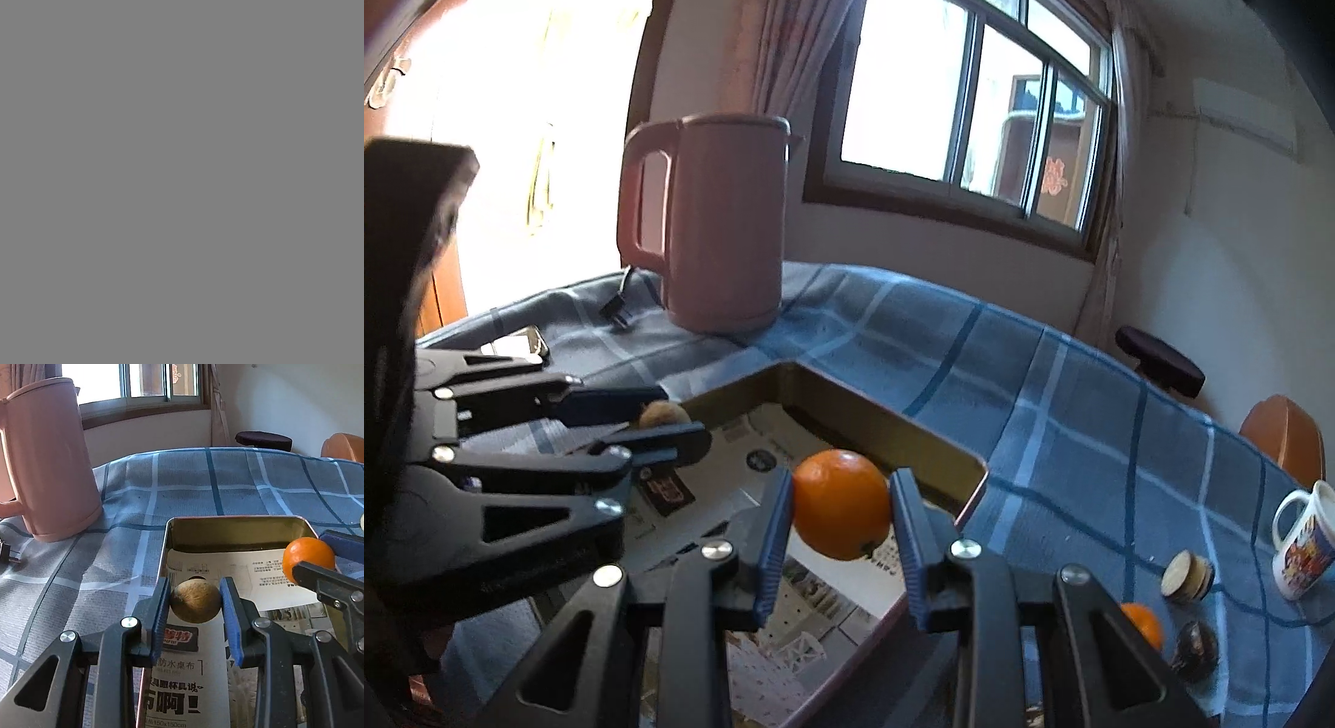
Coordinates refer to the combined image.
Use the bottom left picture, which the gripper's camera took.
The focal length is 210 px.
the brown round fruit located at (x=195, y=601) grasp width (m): 0.03
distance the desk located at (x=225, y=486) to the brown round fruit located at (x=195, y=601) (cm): 28
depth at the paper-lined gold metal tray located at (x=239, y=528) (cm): 22
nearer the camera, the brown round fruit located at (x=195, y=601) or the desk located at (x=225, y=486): brown round fruit
